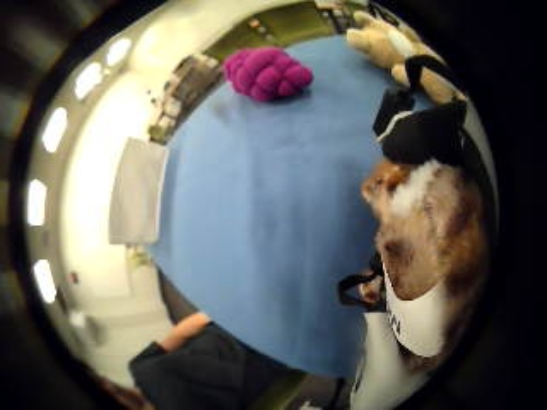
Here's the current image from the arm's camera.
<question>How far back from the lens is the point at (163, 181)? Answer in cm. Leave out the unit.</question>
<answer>36.6</answer>
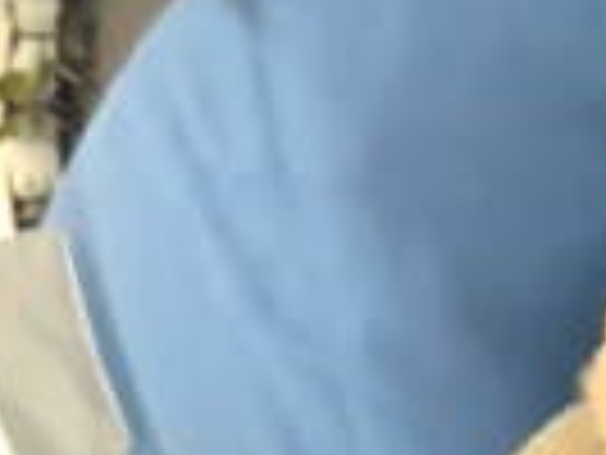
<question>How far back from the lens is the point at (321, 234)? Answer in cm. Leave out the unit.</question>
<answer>12.7</answer>
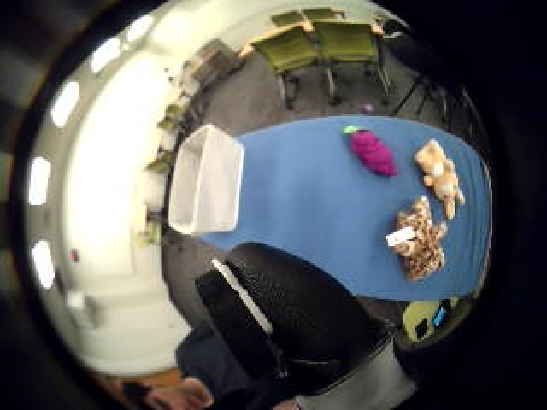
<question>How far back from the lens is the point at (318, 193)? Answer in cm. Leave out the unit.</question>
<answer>30.2</answer>
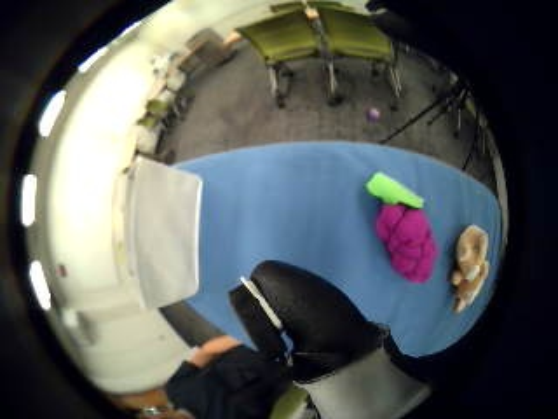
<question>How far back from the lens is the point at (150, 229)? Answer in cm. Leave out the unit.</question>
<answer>23.8</answer>
